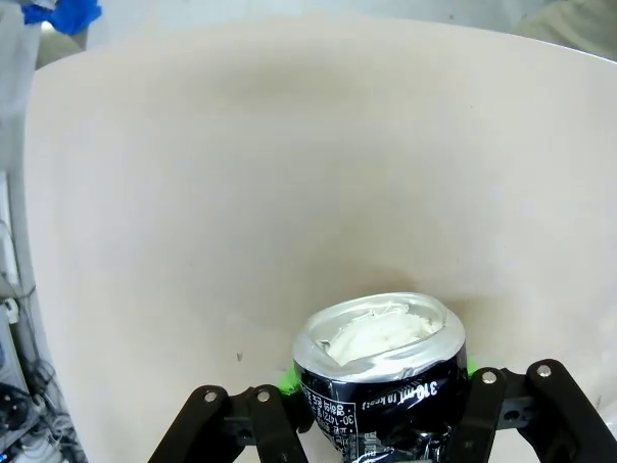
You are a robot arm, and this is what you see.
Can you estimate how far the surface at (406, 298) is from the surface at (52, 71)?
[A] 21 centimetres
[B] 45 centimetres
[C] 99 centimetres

A

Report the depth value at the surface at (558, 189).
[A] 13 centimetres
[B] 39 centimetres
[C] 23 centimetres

A

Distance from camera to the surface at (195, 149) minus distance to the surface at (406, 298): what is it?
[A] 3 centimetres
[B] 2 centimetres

A

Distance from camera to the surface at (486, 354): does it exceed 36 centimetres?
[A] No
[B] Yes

A

